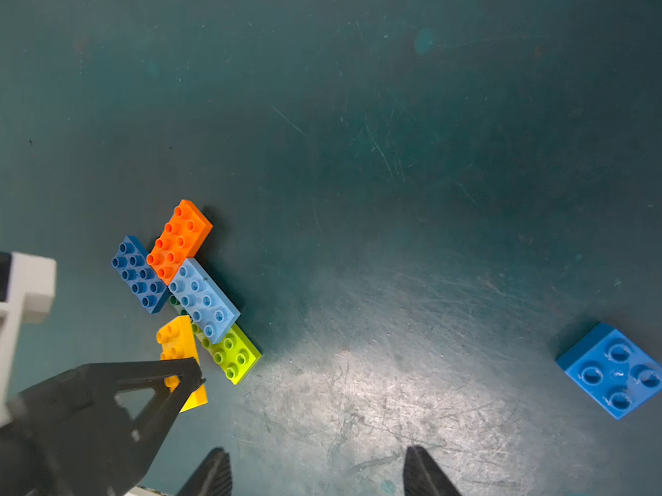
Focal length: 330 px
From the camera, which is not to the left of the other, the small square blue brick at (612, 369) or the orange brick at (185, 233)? The small square blue brick
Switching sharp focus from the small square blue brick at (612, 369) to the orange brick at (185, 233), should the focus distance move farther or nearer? Farther
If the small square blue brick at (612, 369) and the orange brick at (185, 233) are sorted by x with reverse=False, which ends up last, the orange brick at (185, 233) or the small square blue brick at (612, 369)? The small square blue brick
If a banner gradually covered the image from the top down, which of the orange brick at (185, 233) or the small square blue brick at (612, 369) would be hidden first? The orange brick
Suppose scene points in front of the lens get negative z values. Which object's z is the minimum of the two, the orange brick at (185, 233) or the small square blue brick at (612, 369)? The orange brick
